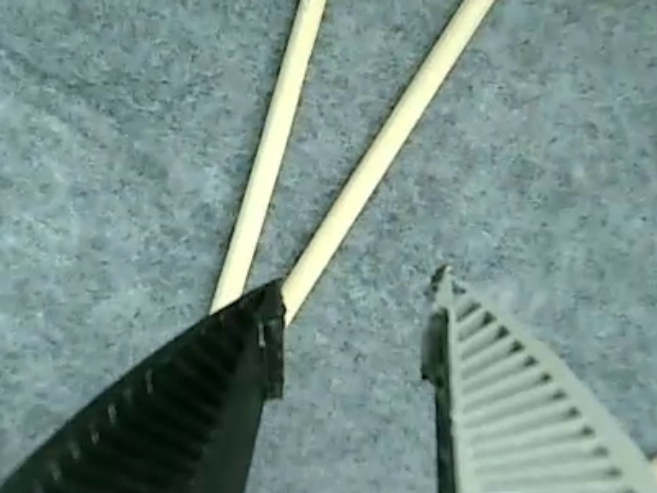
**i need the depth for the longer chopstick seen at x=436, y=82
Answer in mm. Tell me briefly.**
155 mm, roughly.

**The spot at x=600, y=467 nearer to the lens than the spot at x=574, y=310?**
yes

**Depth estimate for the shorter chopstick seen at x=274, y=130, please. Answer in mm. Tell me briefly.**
About 154 mm.

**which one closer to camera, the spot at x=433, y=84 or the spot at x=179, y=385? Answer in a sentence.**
The spot at x=179, y=385 is closest.

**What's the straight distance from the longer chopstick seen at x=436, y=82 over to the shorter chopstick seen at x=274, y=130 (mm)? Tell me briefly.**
Roughly 35 mm in a straight line.

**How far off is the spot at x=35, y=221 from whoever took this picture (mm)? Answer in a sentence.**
I'd say 155 mm.

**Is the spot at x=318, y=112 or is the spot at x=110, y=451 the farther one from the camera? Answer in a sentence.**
My answer is the spot at x=318, y=112.

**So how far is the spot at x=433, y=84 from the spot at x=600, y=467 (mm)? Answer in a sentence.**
The distance is about 89 mm.

